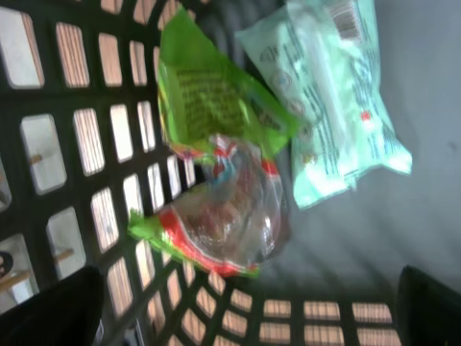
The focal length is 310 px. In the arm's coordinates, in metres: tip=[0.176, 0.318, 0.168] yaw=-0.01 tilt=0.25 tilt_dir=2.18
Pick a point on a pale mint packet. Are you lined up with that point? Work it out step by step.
Pale mint packet: at (335, 96)
Going straight down, the gripper lands at: (266, 192)
Offset right in the picture ≈ 0.037 m
Offset up in the picture ≈ 0.055 m
Picture right, in the arm's axes = (cos(yaw), sin(yaw)) = (cos(-0.01), sin(-0.01)) = (1.000, -0.010)
Picture up, in the arm's axes = (-sin(yaw), cos(yaw)) = (0.010, 1.000)
Move = offset right × picture right + offset up × picture up = 0.037 × (1.000, -0.010) + 0.055 × (0.010, 1.000) = (0.038, 0.055) m
New position = tip + move = (0.176, 0.318) + (0.038, 0.055) = (0.214, 0.373) m
Distance to move = √(0.038² + 0.055²) = 0.067 m
Lined up (within 0.02 m)? 0.067 ≥ 0.02, so no
